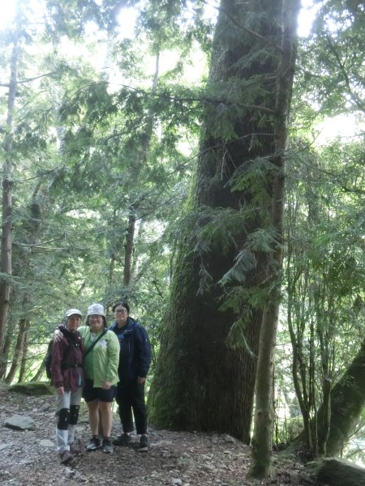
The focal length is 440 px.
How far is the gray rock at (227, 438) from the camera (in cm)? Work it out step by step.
Opposite edges: (221, 435), (235, 442)
True span ≈ 21.8 cm
Span in pixels = sqrt((235 - 221)^2 + (442 - 435)^2) = 16 px
Depth = focal length * true span / span in pixels = 440 * 21.8 / 16 = 599.5 cm
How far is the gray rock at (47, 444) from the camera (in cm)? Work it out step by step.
Opposite edges: (39, 442), (54, 444)
True span ≈ 19.6 cm
Span in pixels = sqrt((54 - 39)^2 + (444 - 442)^2) = 15 px
Depth = focal length * true span / span in pixels = 440 * 19.6 / 15 = 574.9 cm
